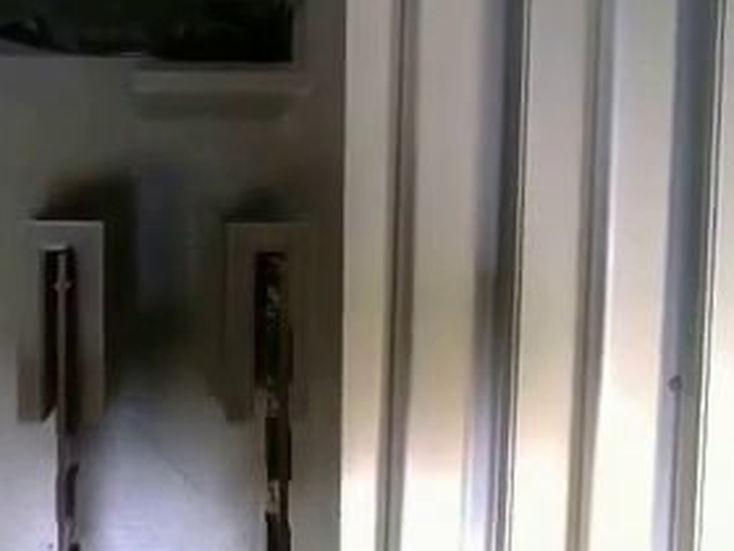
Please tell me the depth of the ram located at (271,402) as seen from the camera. Depth: 7.7 inches.
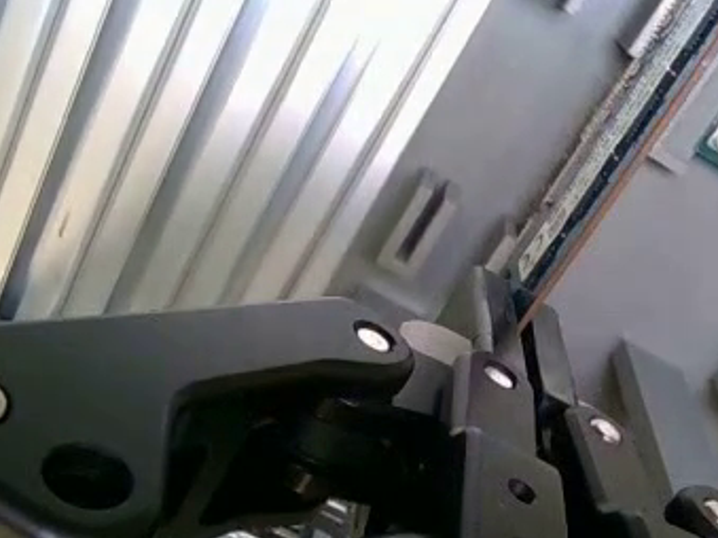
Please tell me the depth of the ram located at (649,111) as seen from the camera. Depth: 5.4 inches.
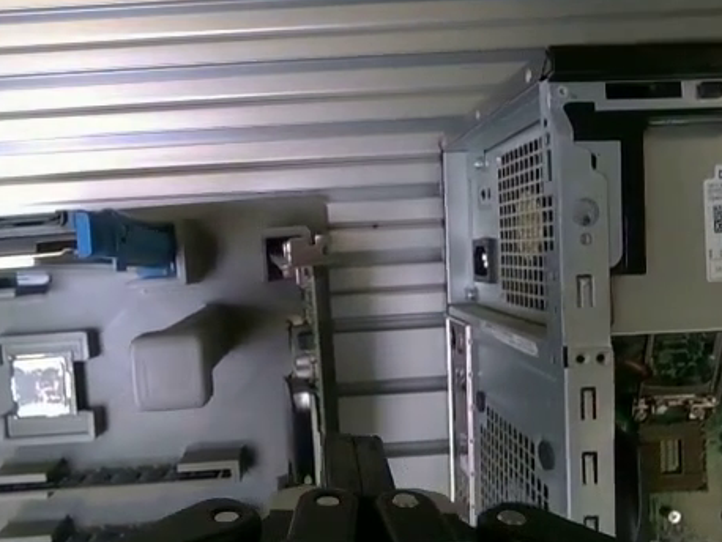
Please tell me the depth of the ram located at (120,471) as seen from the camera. Depth: 14.1 inches.
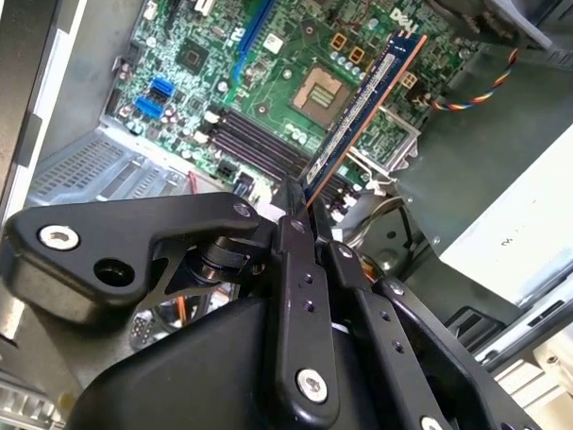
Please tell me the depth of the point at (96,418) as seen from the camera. Depth: 2.0 inches.
